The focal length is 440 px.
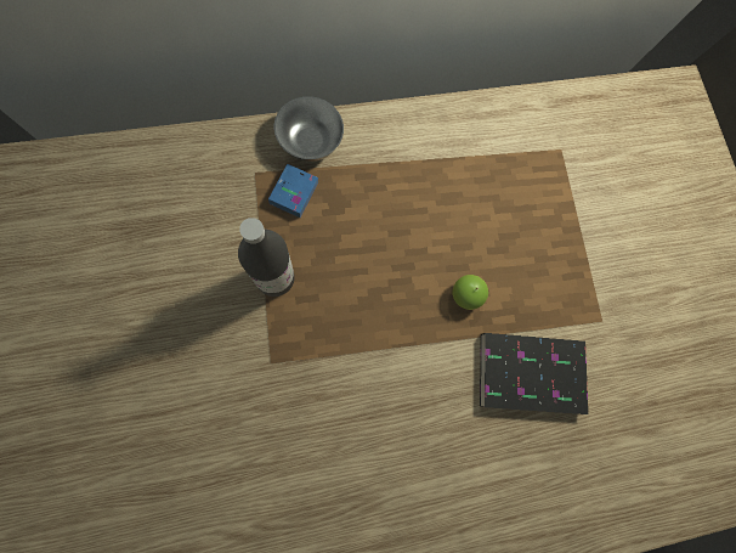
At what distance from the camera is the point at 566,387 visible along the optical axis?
84.2cm

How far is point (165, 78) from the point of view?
37.59 inches

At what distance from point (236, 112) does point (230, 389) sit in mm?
716

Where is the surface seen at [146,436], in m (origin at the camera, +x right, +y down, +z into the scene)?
(-0.394, 0.285, 0.769)

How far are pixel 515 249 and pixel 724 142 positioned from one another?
59.9 cm

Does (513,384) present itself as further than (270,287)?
Yes

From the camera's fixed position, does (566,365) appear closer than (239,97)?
Yes

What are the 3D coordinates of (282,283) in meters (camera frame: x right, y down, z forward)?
(-0.150, 0.013, 0.759)

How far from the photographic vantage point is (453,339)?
864 millimetres

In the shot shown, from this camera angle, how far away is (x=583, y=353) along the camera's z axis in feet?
2.82

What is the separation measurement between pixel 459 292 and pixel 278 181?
0.42m

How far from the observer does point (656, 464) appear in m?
0.86

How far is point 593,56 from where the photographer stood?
3.915 ft

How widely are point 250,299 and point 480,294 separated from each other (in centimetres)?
43.9

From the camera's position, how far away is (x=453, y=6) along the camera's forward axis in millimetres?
918

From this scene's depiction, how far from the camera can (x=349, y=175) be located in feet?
3.00

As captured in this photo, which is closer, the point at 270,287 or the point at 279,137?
the point at 270,287
